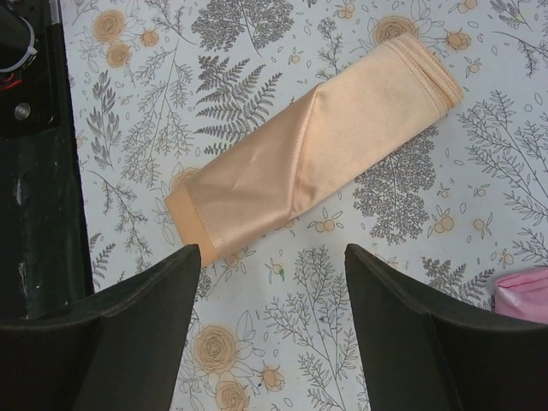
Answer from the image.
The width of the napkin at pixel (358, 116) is 8.4 cm.
